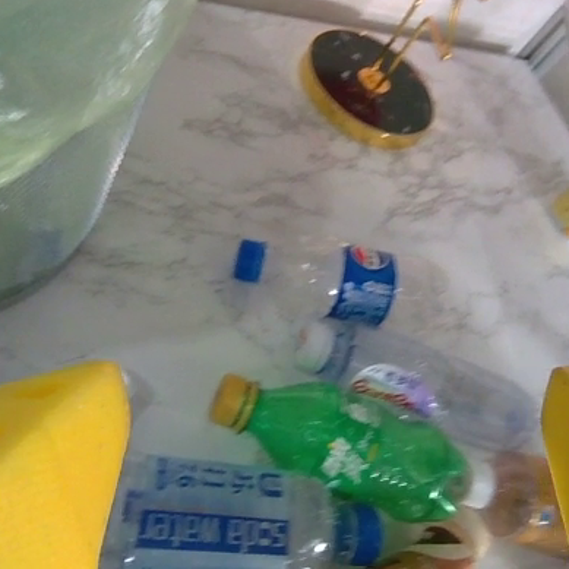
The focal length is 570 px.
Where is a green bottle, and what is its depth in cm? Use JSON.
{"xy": [329, 433], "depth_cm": 33.0}
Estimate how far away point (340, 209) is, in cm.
51.1
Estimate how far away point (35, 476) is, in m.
0.069
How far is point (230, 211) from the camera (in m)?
0.456
